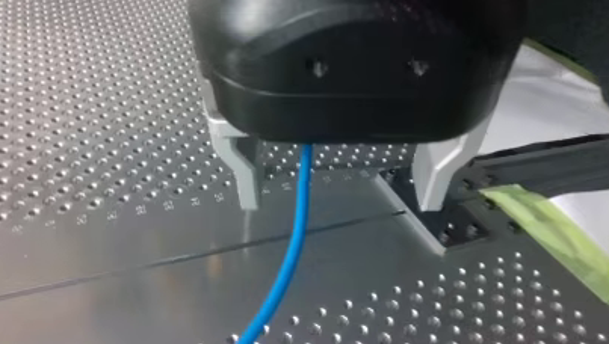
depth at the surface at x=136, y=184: 14 in
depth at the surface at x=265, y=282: 12 in
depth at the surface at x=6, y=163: 14 in
